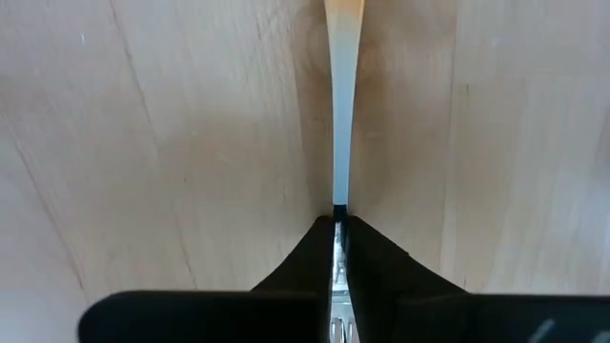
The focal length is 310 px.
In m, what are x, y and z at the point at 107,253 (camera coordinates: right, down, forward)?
(-0.073, 0.029, 0.111)

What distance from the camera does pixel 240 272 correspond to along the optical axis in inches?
4.52

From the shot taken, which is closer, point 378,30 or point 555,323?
point 555,323

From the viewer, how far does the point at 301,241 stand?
82 millimetres

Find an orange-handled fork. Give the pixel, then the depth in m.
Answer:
[337,143], 0.098 m

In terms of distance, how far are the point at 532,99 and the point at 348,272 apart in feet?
0.26

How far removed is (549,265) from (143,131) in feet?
0.50

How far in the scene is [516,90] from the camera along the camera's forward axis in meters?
0.09

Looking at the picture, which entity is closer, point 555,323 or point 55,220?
point 555,323

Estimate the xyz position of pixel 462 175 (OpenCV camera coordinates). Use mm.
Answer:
(52, 0, 104)

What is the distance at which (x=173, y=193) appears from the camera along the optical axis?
0.10 meters

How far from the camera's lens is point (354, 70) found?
0.09 meters

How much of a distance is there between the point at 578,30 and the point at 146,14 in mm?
123

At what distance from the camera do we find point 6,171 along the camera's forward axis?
0.10 metres

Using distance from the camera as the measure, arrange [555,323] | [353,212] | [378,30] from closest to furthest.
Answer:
[555,323]
[378,30]
[353,212]

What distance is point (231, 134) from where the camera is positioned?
0.10m

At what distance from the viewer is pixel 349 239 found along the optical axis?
8.8 cm

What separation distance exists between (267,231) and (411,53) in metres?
0.07
